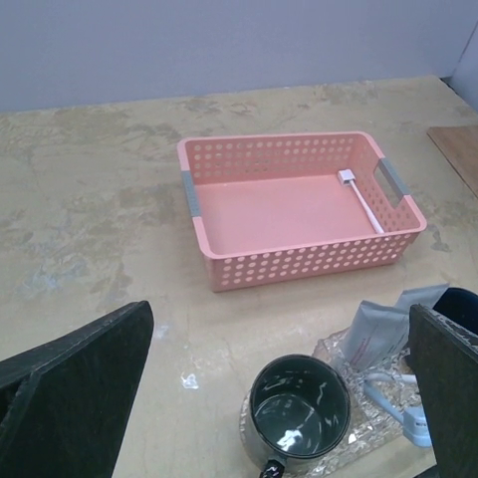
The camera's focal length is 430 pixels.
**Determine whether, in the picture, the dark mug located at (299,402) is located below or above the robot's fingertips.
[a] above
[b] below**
[b] below

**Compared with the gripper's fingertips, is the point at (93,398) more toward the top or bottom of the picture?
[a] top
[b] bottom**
[b] bottom

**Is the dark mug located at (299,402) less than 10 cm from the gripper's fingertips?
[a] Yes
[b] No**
[b] No

